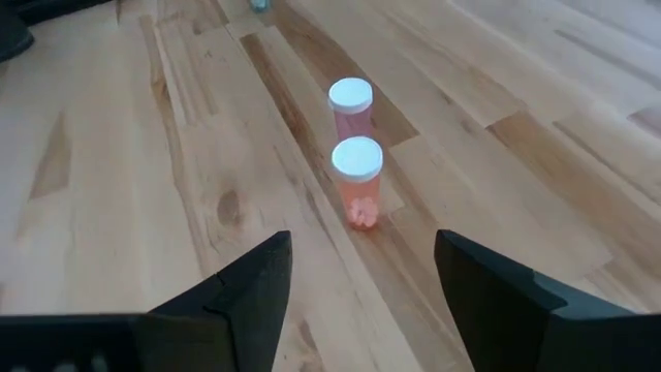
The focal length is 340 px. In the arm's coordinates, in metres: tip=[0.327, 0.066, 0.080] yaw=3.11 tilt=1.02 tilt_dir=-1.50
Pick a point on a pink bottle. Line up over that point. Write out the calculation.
Pink bottle: at (349, 93)
Going straight down, the gripper lands at: (383, 322)
Gap right in the image ~ -0.008 m
Gap up in the image ~ 0.117 m
Image right, in the arm's axes = (cos(yaw), sin(yaw)) = (cos(3.11), sin(3.11)) = (-1.000, 0.032)
Image up, in the arm's axes = (-sin(yaw), cos(yaw)) = (-0.032, -1.000)
Move = gap right * image right + gap up * image up = -0.008 * (-1.000, 0.032) + 0.117 * (-0.032, -1.000) = (0.004, -0.117) m
Target = tip + move = (0.327, 0.066) + (0.004, -0.117) = (0.331, -0.051) m
Distance to move = sqrt(0.004**2 + (-0.117)**2) = 0.117 m
Lined up to begin with (within 0.02 m)? 0.117 >= 0.02, so no
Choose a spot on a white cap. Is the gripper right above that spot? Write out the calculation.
White cap: at (356, 158)
Going straight down, the gripper lands at: (383, 322)
Gap right in the image ~ -0.005 m
Gap up in the image ~ 0.065 m
Image right, in the arm's axes = (cos(yaw), sin(yaw)) = (cos(3.11), sin(3.11)) = (-1.000, 0.032)
Image up, in the arm's axes = (-sin(yaw), cos(yaw)) = (-0.032, -1.000)
Move = gap right * image right + gap up * image up = -0.005 * (-1.000, 0.032) + 0.065 * (-0.032, -1.000) = (0.003, -0.065) m
Target = tip + move = (0.327, 0.066) + (0.003, -0.065) = (0.330, 0.001) m
Distance to move = sqrt(0.003**2 + (-0.065)**2) = 0.065 m
Lined up (within 0.02 m)? 0.065 >= 0.02, so no
